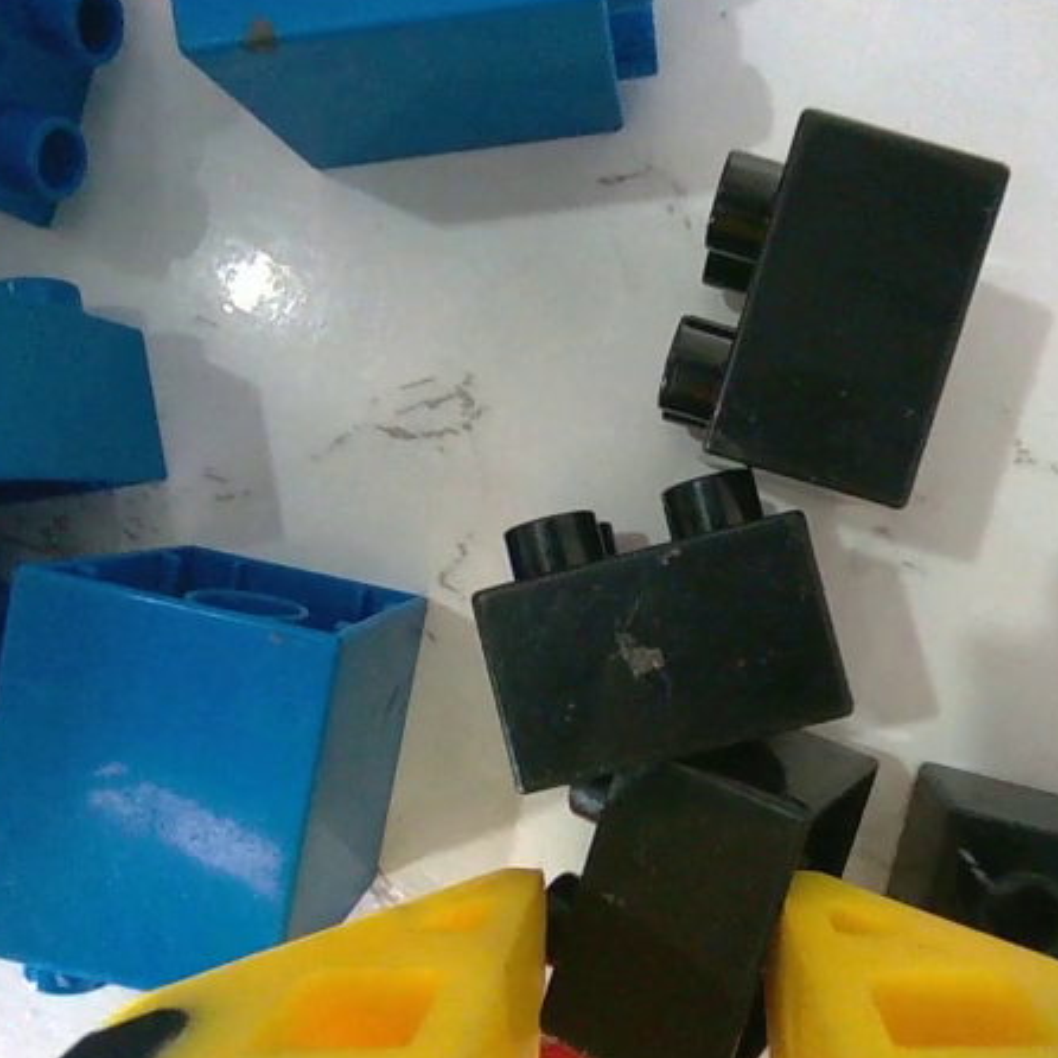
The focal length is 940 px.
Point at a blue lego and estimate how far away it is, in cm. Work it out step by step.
Pixel: (364, 72)
Edge pixels: (207, 75), (651, 75)
Size in pixels = 651 - 207 = 444 px
Physical size ≈ 4.6 cm
Distance = focal length · physical size / size in pixels = 940 · 4.6 / 444 = 9.7 cm
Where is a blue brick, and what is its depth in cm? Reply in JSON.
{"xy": [22, 392], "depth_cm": 9.2}
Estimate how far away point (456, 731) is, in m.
0.118
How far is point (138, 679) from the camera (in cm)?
8.6
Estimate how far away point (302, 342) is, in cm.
11.5
